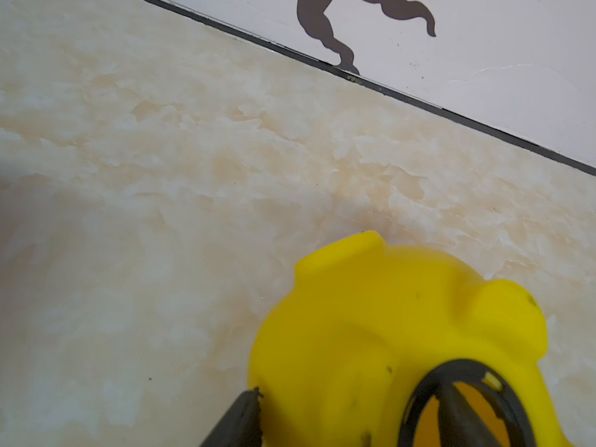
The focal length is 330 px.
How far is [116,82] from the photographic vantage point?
26.5 centimetres

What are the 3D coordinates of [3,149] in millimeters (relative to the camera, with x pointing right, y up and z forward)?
(-168, 40, 222)

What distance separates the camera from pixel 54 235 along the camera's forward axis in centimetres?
19.9

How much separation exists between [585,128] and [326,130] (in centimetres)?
30.9

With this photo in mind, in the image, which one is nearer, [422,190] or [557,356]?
[557,356]

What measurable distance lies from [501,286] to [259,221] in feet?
0.507

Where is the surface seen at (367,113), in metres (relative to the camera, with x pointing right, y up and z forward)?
(0.065, 0.095, 0.299)

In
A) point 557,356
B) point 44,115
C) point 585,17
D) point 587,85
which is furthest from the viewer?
point 587,85

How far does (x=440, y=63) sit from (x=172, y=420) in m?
0.358

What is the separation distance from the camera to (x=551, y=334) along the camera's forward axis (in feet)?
0.686

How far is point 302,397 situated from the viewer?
0.291 feet

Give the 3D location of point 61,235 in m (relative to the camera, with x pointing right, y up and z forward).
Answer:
(-0.124, -0.006, 0.199)

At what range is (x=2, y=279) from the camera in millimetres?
183

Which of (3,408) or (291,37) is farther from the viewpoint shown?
(291,37)

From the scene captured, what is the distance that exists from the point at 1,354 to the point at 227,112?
184 mm

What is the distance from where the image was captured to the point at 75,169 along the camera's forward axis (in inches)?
8.71

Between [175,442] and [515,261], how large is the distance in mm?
245

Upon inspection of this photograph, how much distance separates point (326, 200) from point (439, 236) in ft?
0.293

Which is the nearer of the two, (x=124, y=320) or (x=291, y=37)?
(x=124, y=320)

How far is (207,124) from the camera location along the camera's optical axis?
0.259m

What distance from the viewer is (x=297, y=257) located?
0.698ft

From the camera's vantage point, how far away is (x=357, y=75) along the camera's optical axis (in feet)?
1.173

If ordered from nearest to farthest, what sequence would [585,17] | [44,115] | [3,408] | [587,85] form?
[3,408] < [44,115] < [585,17] < [587,85]
